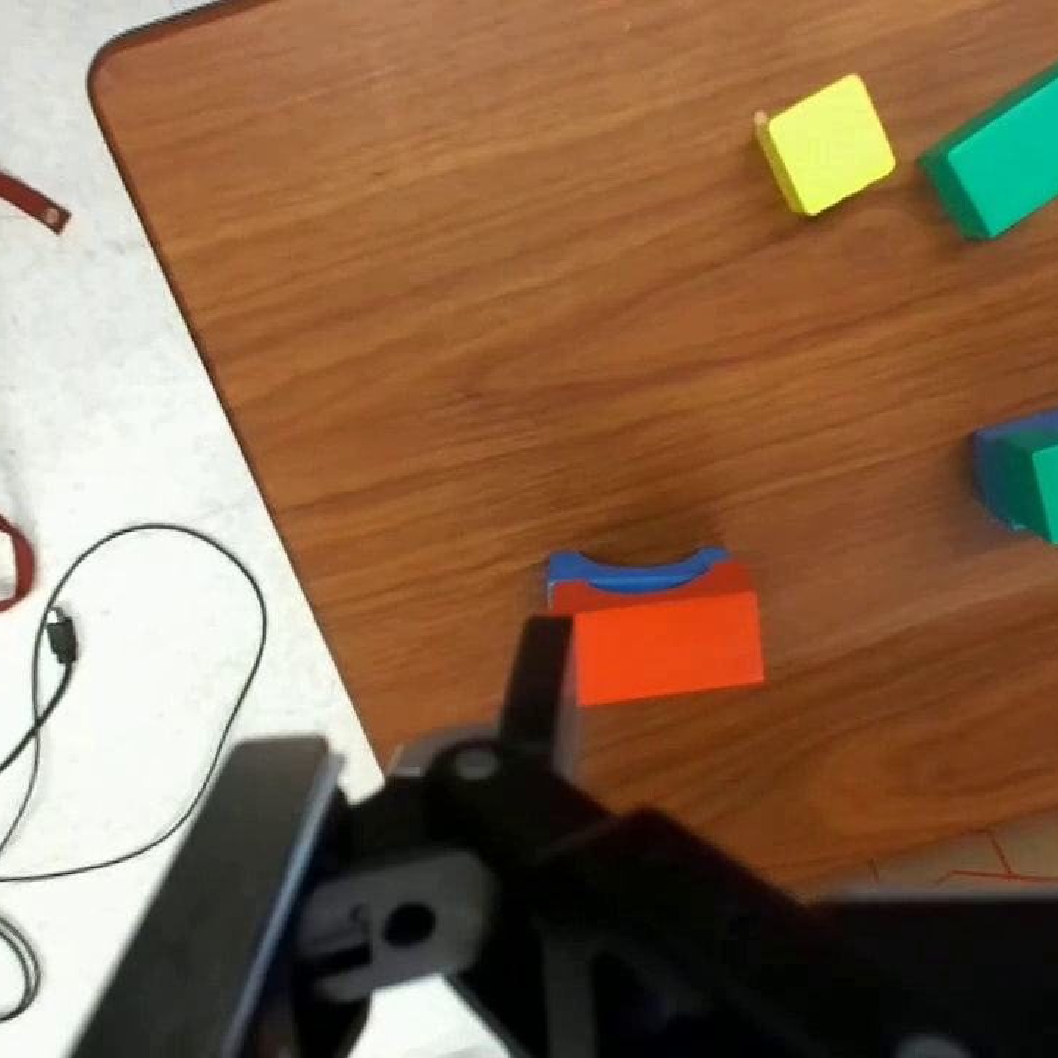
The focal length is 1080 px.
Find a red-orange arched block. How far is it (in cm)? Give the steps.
Position in the image: (661, 641)
Edge pixels: (653, 592), (666, 694)
Apparent size = √((666 - 653)² + (694 - 592)²) = 103 px
True size ≈ 3.3 cm
Depth = focal length × true size / apparent size = 1080 × 3.3 / 103 = 34.6 cm
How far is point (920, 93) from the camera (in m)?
0.331
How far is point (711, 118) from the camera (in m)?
0.330
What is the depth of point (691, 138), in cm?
33.1
